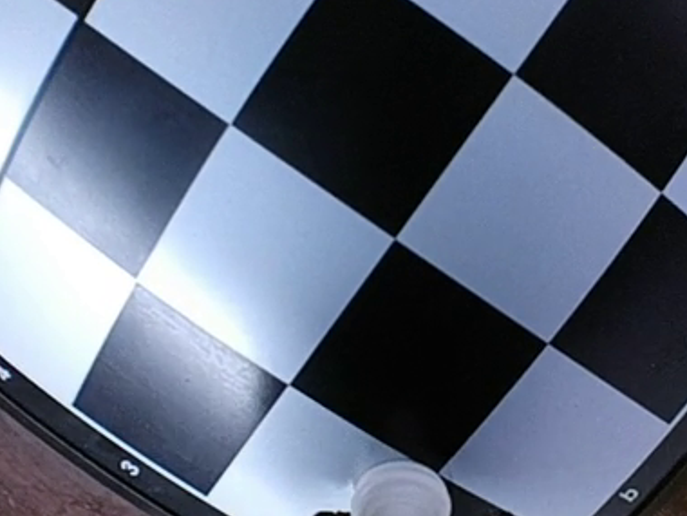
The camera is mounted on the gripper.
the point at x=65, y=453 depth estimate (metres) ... 0.114
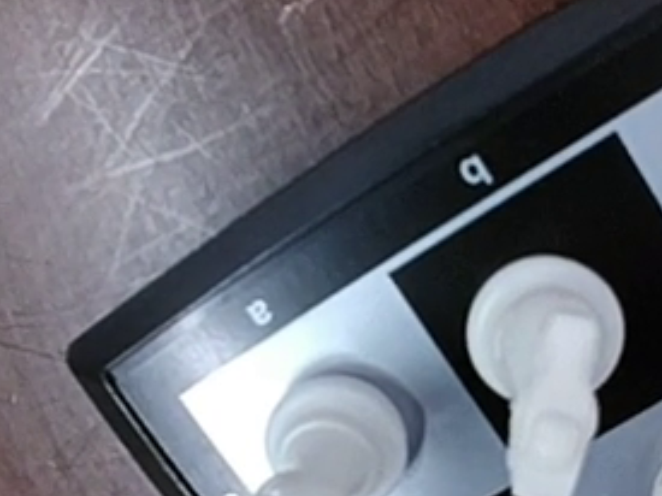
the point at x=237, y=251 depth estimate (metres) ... 0.101
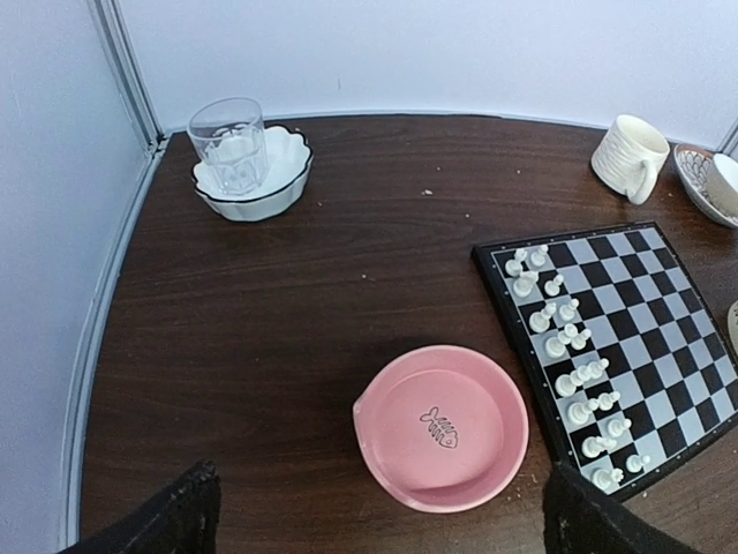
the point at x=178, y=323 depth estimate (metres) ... 0.342
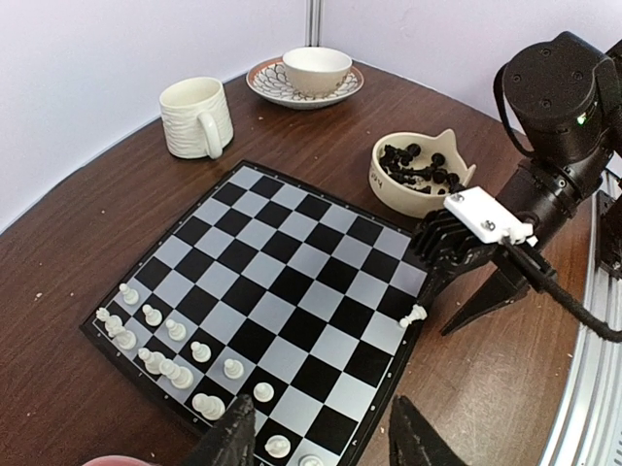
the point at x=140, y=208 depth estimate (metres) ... 0.371
